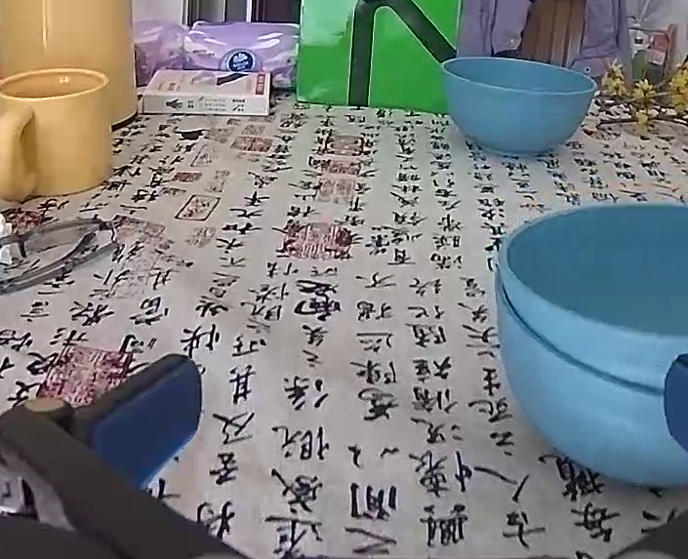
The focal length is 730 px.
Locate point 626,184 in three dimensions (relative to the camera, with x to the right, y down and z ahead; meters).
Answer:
(0.242, -0.078, 0.591)

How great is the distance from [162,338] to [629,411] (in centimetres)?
23.0

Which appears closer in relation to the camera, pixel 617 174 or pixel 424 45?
pixel 617 174

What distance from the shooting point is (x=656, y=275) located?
0.326 meters

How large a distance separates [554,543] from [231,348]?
0.173 meters

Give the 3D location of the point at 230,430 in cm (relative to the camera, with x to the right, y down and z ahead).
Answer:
(-4.9, 6.5, 30.5)

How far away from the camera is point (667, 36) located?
6.681 ft

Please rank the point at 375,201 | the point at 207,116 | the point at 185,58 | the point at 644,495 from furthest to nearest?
the point at 185,58 > the point at 207,116 > the point at 375,201 > the point at 644,495

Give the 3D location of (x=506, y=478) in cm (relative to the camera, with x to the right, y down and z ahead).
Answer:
(6.3, 8.1, 28.2)

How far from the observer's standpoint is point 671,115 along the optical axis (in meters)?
0.740

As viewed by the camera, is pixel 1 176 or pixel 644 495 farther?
pixel 1 176

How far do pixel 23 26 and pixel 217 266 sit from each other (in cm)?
33.3

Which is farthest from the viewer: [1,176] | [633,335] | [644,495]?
[1,176]

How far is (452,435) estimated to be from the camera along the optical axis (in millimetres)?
304

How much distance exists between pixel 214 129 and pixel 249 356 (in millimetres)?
371

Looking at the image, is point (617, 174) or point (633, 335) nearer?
point (633, 335)

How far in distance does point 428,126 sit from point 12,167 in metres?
0.406

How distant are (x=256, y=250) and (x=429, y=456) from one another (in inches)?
8.07

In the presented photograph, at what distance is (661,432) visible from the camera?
0.223 metres

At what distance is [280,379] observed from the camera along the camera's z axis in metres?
0.326

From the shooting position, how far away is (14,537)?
0.214ft

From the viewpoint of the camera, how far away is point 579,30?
4.170 ft

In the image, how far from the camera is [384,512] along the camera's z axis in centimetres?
26.6
